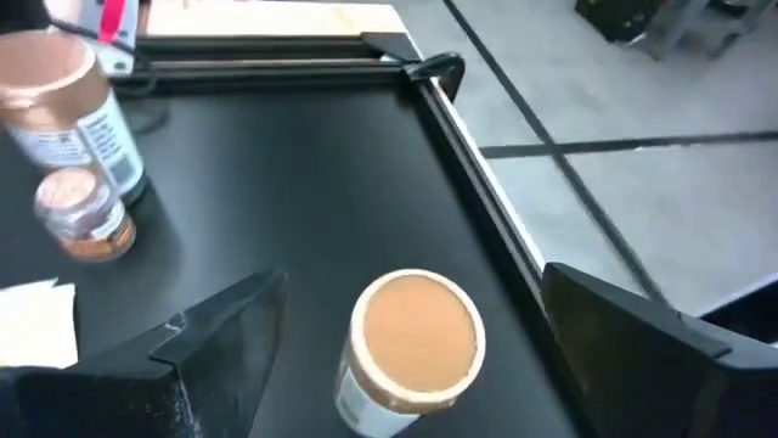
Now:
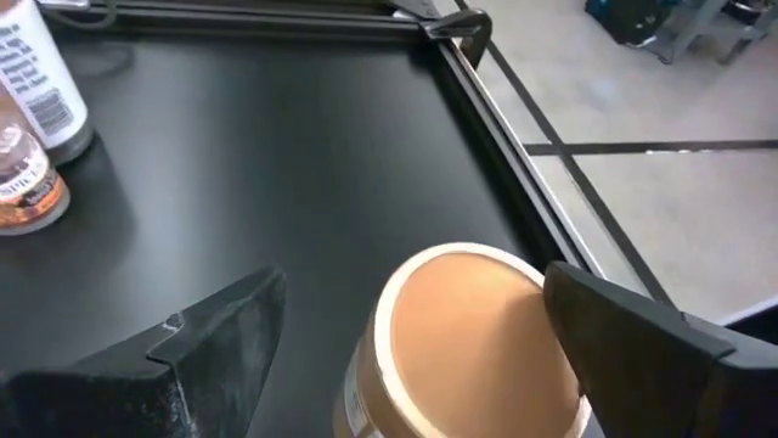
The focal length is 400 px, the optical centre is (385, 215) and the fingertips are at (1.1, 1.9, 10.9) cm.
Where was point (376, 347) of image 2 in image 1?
[354, 347]
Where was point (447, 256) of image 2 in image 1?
[405, 277]
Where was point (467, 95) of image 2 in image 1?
[442, 130]
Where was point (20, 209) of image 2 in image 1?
[107, 244]
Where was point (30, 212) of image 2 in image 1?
[113, 245]
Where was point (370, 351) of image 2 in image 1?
[351, 349]
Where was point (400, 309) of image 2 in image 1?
[369, 314]
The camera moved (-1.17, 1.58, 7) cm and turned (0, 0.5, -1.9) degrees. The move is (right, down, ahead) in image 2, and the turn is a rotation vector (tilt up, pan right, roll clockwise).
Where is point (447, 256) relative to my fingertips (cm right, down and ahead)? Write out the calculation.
Same point in image 1: (405, 277)
Lens distortion: small
Corrected for the turn = (405, 277) rotated by (0, -0.5, 1.9) degrees = (399, 278)
Parallax in x = 399 - 447 = -48 px
Pixels from centre = 399 - 385 = 14 px
Depth = (focal length · move right - pixels from centre · move ahead) / parallax = (400 · (-1.17) - 14 · 7) / (-48) = (-468 - 98) / (-48) = -566 / (-48) = 11.8 cm
Right of the camera = (x - centre x) · depth / focal length = (447 - 385) · 11.8 / 400 = 1.8 cm
Down from the camera = (y - centre y) · depth / focal length = (256 - 215) · 11.8 / 400 = 1.2 cm
Offset = (right, down, depth) - fingertips = (1.8, 1.2, 11.8) - (1.1, 1.9, 10.9) = (0.7, -0.7, 0.9) cm
Between the fingers? maybe
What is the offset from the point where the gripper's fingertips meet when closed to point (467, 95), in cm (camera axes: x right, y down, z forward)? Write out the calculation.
Same point in image 1: (442, 130)
Lens distortion: small
Corrected for the turn = (442, 130) rotated by (0, -0.5, 1.9) degrees = (441, 132)
Parallax in y = 132 - 95 = 37 px
Pixels from centre = 132 - 215 = -83 px
Depth = (focal length · move down - pixels from centre · move ahead) / parallax = (400 · 1.58 - (-83) · 7) / 37 = (632 - (-581)) / 37 = 1213 / 37 = 32.8 cm
Right of the camera = (x - centre x) · depth / focal length = (467 - 385) · 32.8 / 400 = 6.7 cm
Down from the camera = (y - centre y) · depth / focal length = (95 - 215) · 32.8 / 400 = -9.8 cm
Offset = (right, down, depth) - fingertips = (6.7, -9.8, 32.8) - (1.1, 1.9, 10.9) = (5.6, -11.7, 21.9) cm
Between the fingers? no
